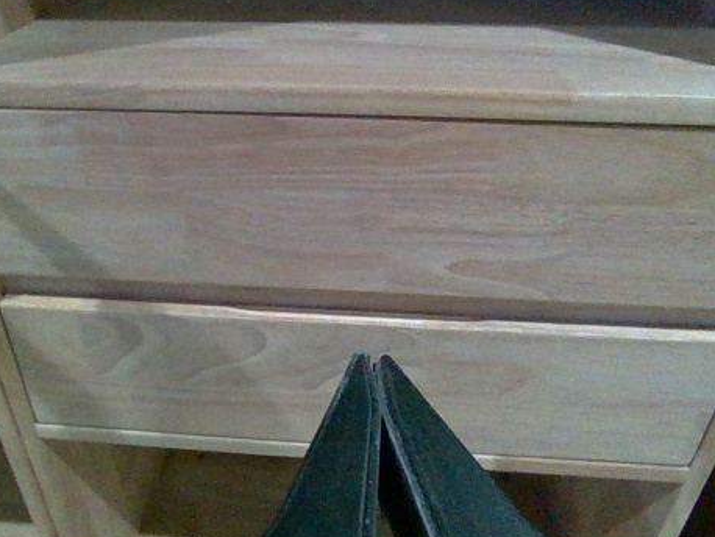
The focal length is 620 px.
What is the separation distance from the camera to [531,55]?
44.1 cm

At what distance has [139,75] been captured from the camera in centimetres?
38.4

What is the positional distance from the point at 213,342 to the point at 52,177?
17.5cm

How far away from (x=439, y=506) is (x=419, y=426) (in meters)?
0.014

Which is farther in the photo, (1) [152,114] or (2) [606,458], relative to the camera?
(2) [606,458]

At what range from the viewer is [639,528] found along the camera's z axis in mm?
661

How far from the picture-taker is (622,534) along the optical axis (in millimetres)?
705

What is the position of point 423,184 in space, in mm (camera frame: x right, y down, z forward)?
(42, -54, 403)

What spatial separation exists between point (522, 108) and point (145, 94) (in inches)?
9.06

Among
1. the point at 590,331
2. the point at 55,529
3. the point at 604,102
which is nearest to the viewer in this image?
the point at 604,102

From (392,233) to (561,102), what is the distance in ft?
0.440

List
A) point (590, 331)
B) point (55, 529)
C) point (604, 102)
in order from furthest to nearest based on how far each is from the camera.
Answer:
point (55, 529)
point (590, 331)
point (604, 102)

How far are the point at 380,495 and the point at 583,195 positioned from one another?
35.5cm

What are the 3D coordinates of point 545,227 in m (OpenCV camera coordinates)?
(0.124, -0.028, 0.418)

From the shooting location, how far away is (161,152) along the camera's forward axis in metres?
0.397

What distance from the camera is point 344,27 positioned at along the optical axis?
1.670 ft

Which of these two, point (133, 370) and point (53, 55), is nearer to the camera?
point (53, 55)

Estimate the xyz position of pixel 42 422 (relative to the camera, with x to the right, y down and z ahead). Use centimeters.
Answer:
(-29.4, 14.4, 56.7)

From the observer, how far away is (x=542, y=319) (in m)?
0.475

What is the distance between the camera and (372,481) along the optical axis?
0.239 feet

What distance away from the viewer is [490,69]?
0.408 m

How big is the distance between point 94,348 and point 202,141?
8.75 inches

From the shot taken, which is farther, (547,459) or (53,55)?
(547,459)
